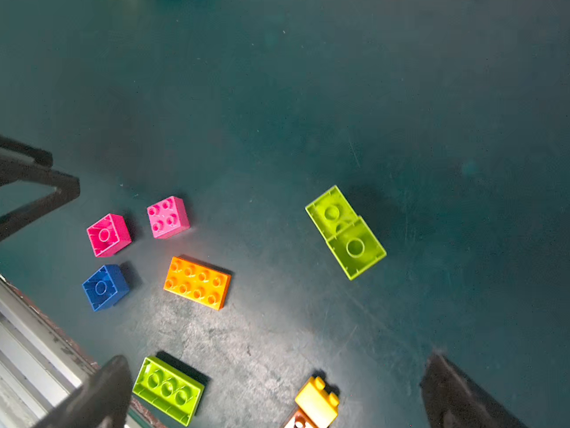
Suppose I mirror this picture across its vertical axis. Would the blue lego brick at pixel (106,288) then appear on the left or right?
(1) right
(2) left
1
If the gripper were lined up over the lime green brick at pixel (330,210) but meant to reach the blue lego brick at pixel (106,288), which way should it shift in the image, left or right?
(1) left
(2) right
1
